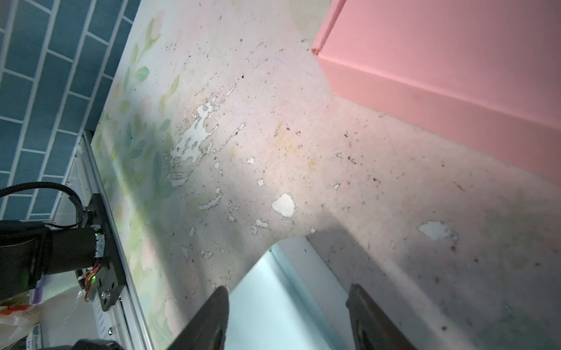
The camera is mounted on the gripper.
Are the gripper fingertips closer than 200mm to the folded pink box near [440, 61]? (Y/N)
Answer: Y
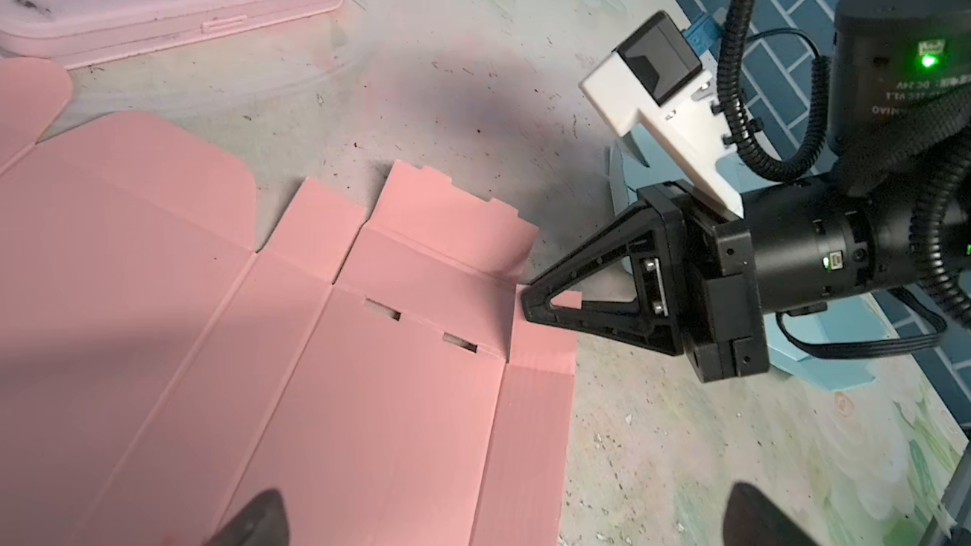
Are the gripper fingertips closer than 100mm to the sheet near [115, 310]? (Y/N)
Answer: N
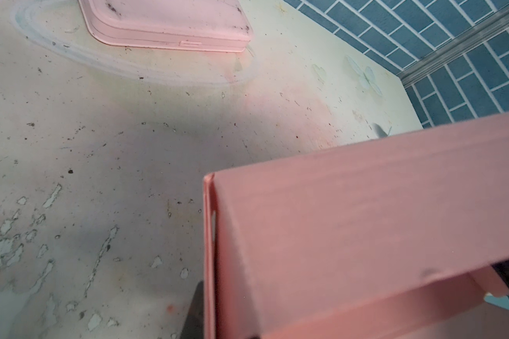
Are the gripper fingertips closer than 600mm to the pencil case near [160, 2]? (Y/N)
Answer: Y
